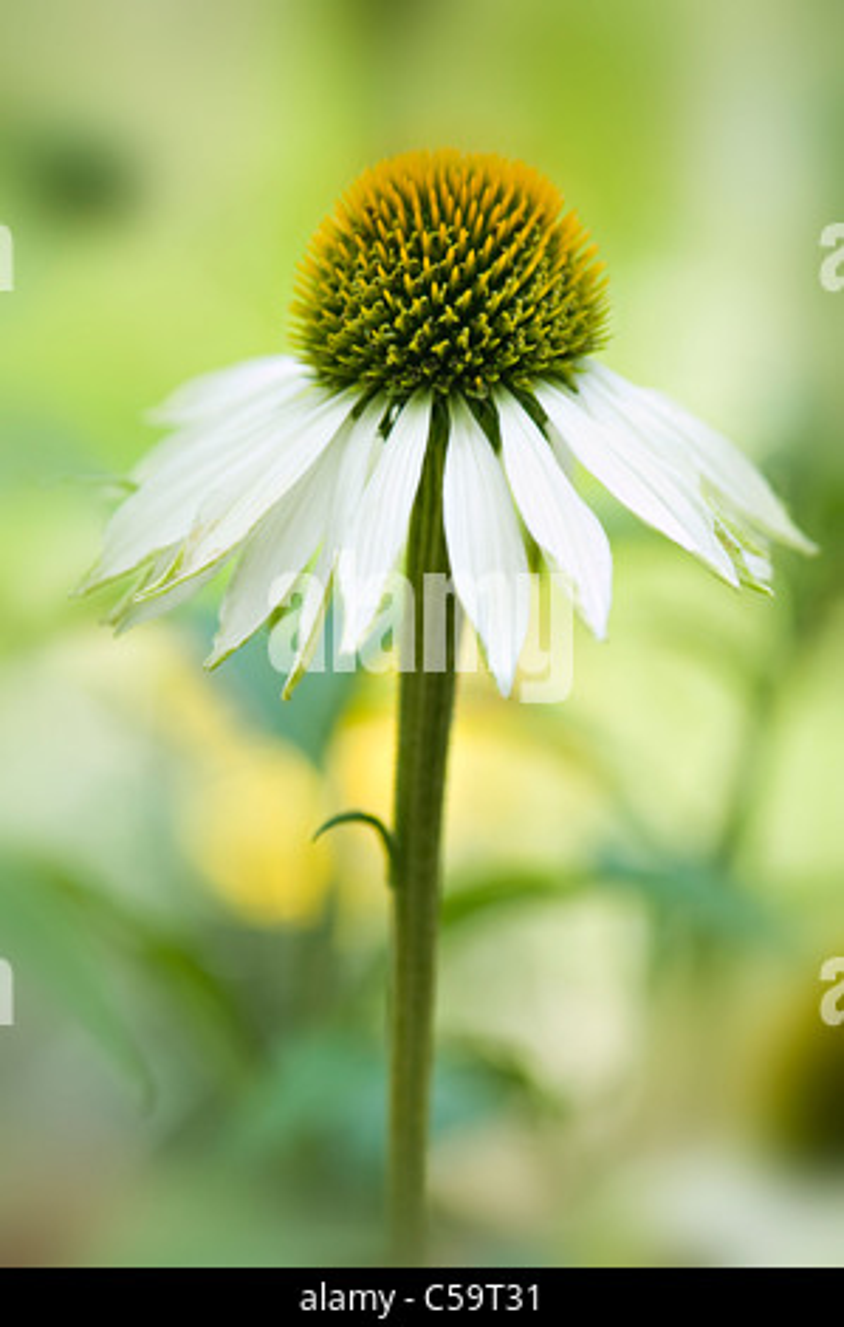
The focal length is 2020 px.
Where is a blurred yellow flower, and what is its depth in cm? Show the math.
Location: (261, 834)
Edge pixels: (238, 746), (286, 924)
Span in the image = sqrt((286 - 238)^2 + (924 - 746)^2) = 184 px
Real span ≈ 3.4 cm
Distance = focal length * real span / span in the image = 2020 * 3.4 / 184 = 37.3 cm
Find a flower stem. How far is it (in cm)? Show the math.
Location: (416, 862)
Edge pixels: (407, 1260), (441, 422)
Span in the image = sqrt((441 - 407)^2 + (1260 - 422)^2) = 839 px
Real span ≈ 9.5 cm
Distance = focal length * real span / span in the image = 2020 * 9.5 / 839 = 22.9 cm
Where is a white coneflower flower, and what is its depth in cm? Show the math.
Location: (376, 396)
Edge pixels: (117, 515), (670, 402)
Span in the image = sqrt((670 - 117)^2 + (515 - 402)^2) = 564 px
Real span ≈ 6.4 cm
Distance = focal length * real span / span in the image = 2020 * 6.4 / 564 = 22.9 cm
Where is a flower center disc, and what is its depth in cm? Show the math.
Location: (447, 280)
Edge pixels: (297, 292), (599, 266)
Span in the image = sqrt((599 - 297)^2 + (292 - 266)^2) = 303 px
Real span ≈ 3.6 cm
Distance = focal length * real span / span in the image = 2020 * 3.6 / 303 = 24.0 cm
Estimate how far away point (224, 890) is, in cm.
37.4
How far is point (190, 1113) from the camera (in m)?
0.333
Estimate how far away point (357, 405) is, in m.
0.231
